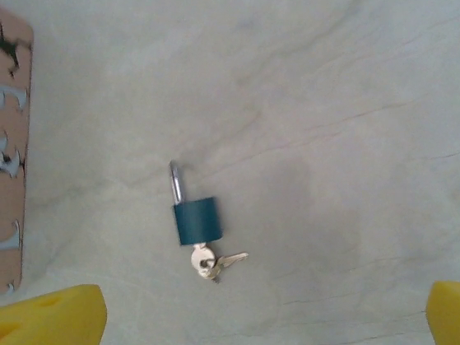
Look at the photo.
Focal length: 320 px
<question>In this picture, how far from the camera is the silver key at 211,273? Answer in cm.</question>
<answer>19.1 centimetres</answer>
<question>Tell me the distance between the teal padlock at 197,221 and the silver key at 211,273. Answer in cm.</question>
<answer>3.5 centimetres</answer>
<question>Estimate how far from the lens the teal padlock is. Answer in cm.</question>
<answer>17.8 centimetres</answer>
